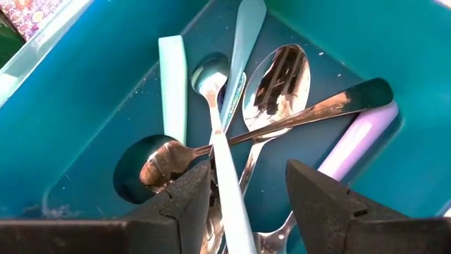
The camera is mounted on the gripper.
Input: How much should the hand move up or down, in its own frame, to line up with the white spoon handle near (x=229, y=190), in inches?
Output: down 1.0 in
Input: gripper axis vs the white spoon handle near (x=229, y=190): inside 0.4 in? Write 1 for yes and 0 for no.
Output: 0
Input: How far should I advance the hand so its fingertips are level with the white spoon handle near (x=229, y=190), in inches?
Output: about 0.7 in
